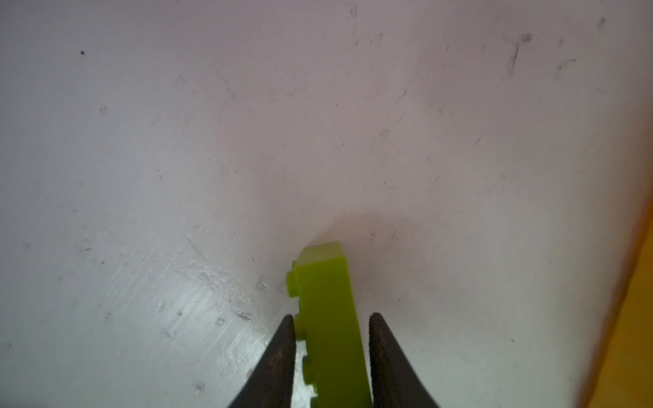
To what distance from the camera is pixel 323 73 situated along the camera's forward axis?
4.45 inches

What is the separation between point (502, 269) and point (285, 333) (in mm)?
111

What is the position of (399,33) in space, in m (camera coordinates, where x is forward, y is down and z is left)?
(0.116, -0.079, -0.036)

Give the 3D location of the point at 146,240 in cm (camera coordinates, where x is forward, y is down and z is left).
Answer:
(10.8, 1.8, 8.6)

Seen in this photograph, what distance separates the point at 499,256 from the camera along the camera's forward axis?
117 mm

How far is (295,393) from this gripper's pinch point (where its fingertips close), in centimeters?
4.5

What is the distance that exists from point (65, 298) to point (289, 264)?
0.343 ft

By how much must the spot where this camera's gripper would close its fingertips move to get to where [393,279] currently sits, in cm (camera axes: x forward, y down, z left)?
(2.1, -1.3, -3.4)

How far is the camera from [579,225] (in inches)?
4.69

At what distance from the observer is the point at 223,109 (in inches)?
4.33

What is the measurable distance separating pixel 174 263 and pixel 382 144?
11.4 cm

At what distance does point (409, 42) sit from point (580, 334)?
0.548 feet

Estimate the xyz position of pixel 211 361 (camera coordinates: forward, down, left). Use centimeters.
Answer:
(11.0, 7.3, 5.7)

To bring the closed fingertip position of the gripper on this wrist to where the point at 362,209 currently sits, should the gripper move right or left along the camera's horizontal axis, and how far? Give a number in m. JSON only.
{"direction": "right", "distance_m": 0.018}

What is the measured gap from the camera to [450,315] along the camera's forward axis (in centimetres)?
11.6

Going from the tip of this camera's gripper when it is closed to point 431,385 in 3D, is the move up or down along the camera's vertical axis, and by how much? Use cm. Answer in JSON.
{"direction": "down", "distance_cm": 3.7}

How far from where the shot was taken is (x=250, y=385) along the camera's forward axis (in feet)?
0.199

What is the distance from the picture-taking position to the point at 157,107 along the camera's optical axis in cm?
10.8

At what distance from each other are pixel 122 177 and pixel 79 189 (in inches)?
0.79

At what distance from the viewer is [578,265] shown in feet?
0.390

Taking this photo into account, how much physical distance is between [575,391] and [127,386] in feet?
0.735

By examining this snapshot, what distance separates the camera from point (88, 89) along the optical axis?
107 mm
